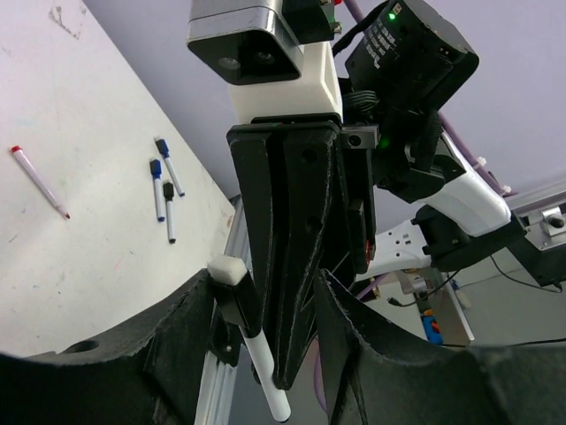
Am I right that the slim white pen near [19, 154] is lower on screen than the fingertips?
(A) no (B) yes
A
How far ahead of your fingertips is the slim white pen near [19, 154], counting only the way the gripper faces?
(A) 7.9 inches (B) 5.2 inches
A
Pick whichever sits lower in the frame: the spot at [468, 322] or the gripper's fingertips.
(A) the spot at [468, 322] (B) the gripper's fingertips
A
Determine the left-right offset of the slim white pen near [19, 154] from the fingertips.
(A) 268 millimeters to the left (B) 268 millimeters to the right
A
